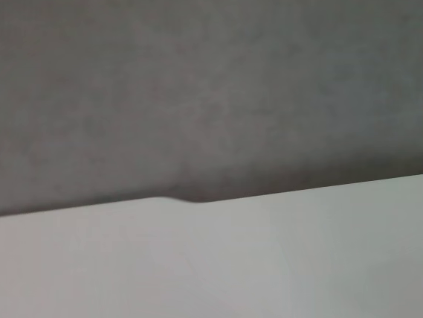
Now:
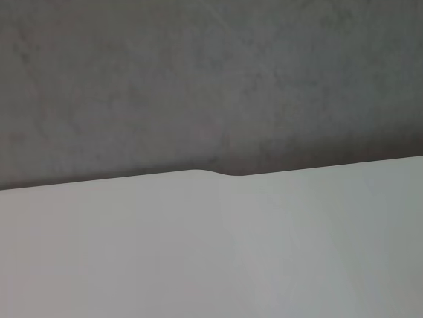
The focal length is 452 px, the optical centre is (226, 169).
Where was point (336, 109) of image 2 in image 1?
[292, 137]
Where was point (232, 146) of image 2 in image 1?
[193, 174]
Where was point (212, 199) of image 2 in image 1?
[172, 228]
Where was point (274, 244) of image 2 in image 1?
[232, 272]
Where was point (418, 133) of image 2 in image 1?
[372, 159]
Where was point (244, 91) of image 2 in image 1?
[203, 122]
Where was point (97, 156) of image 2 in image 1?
[57, 186]
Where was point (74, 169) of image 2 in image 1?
[34, 199]
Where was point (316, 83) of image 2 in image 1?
[272, 113]
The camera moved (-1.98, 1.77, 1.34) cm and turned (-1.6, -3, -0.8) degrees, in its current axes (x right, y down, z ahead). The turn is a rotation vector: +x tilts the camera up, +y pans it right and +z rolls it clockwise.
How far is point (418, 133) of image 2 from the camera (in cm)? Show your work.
Match in image 1: (372, 159)
Lens distortion: small
Without the rotation = (372, 159) rotated by (1.6, 3, 0.8) degrees = (399, 148)
Shift in x = 399 - 418 = -19 px
Pixels from centre = 399 - 226 = 173 px
Depth = (focal length · move right - pixels from centre · move ahead) / shift = (452 · (-1.98) - 173 · 1.34) / (-19) = (-894.96 - 231.82) / (-19) = -1126.78 / (-19) = 59.3 cm
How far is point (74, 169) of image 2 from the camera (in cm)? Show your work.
Match in image 1: (34, 199)
Lens distortion: small
Without the rotation = (34, 199) rotated by (1.6, 3, 0.8) degrees = (61, 183)
Shift in y = 183 - 169 = 14 px
Pixels from centre = 183 - 169 = 14 px
Depth = (focal length · move down - pixels from centre · move ahead) / shift = (452 · 1.77 - 14 · 1.34) / 14 = (800.04 - 18.76) / 14 = 781.28 / 14 = 55.8 cm
